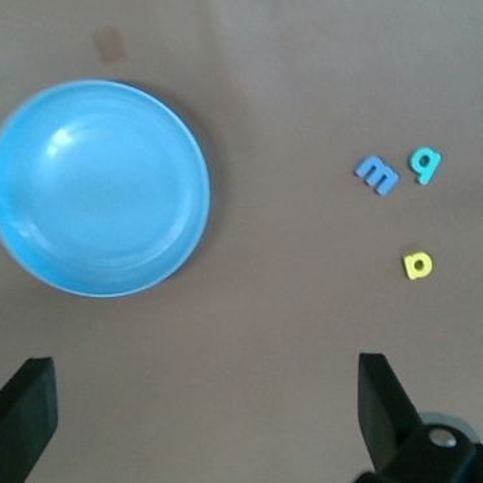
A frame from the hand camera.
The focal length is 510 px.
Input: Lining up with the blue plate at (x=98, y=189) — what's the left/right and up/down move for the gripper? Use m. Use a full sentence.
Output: Centering the claw on the blue plate at (x=98, y=189) means moving it 0.12 m to the left and 0.02 m up.
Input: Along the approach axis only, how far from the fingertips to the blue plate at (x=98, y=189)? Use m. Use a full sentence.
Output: Only counting the approach direction, the blue plate at (x=98, y=189) is forward of the fingertip plane by 0.32 m.
